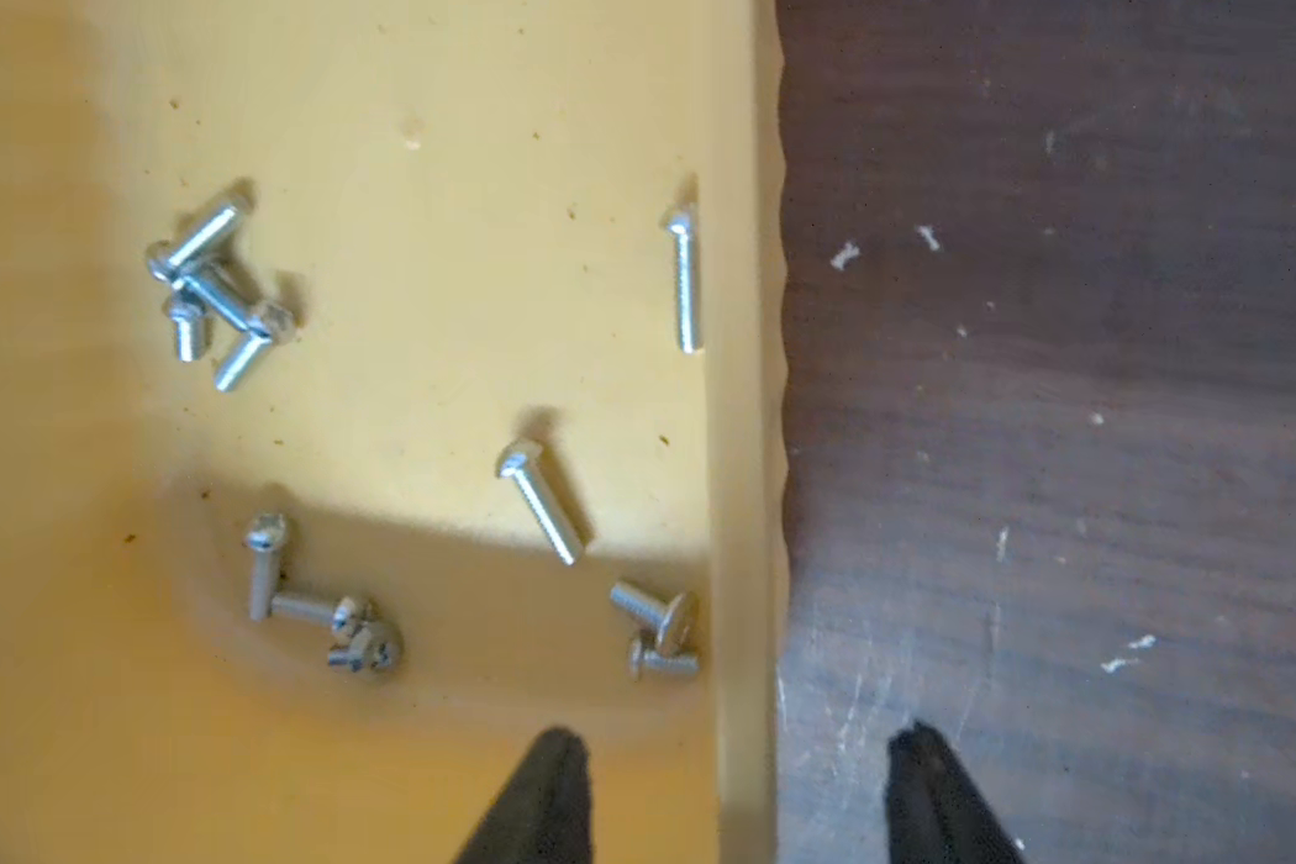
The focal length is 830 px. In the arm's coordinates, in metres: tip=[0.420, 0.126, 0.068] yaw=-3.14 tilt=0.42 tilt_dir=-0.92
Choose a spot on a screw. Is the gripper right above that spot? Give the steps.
Screw: pixel (522, 462)
Going straight down, the gripper lands at: (729, 790)
Offset right in the picture ≈ -0.057 m
Offset up in the picture ≈ 0.015 m
Picture right, in the arm's axes = (cos(yaw), sin(yaw)) = (cos(-3.14), sin(-3.14)) = (-1.000, -0.002)
Picture up, in the arm's axes = (-sin(yaw), cos(yaw)) = (0.002, -1.000)
Move = offset right × picture right + offset up × picture up = -0.057 × (-1.000, -0.002) + 0.015 × (0.002, -1.000) = (0.057, -0.015) m
New position = tip + move = (0.420, 0.126) + (0.057, -0.015) = (0.477, 0.111) m
Length of the move = √(0.057² + (-0.015)²) = 0.059 m
Lined up (within 0.02 m)? 0.059 ≥ 0.02, so no
